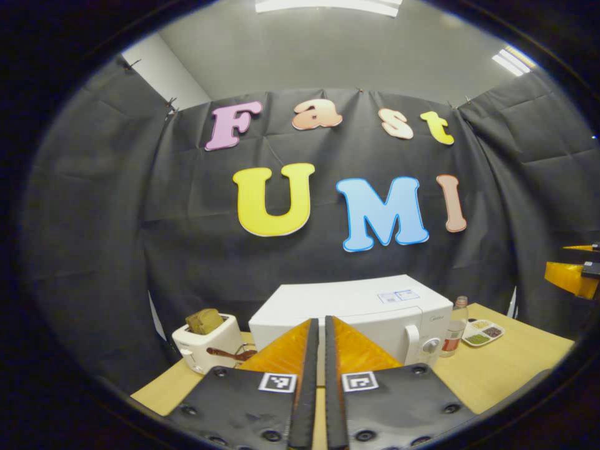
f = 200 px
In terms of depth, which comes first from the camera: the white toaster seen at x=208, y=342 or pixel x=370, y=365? pixel x=370, y=365
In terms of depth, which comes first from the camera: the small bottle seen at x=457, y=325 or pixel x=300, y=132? the small bottle seen at x=457, y=325
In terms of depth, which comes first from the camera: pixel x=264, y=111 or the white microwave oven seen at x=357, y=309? the white microwave oven seen at x=357, y=309
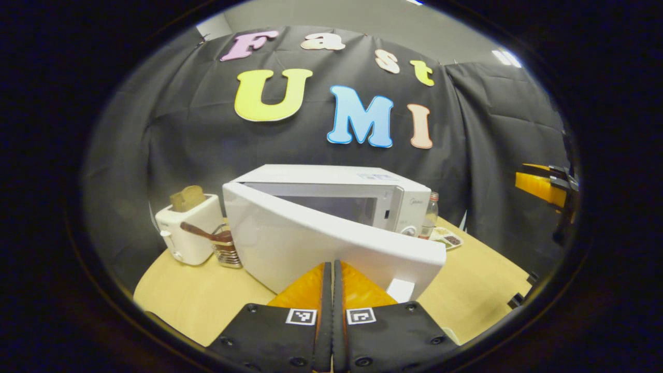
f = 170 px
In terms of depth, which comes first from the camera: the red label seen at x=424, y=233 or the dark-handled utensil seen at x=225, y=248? the dark-handled utensil
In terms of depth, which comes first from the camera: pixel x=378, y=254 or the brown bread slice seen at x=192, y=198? pixel x=378, y=254
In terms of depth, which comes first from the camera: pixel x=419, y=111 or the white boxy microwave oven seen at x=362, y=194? the white boxy microwave oven seen at x=362, y=194
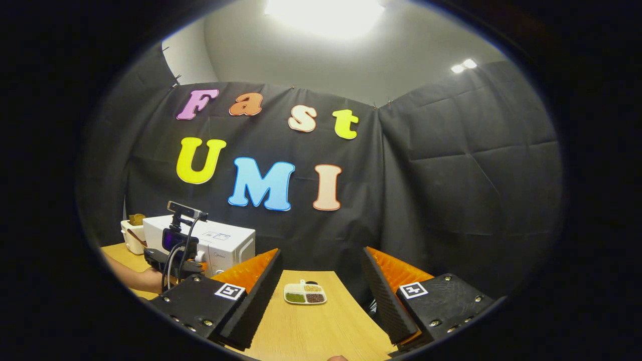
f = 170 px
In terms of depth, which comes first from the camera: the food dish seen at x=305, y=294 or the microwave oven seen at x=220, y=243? the microwave oven
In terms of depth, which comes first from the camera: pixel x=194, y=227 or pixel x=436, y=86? pixel x=194, y=227
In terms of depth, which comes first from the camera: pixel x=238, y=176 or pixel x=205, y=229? pixel x=205, y=229
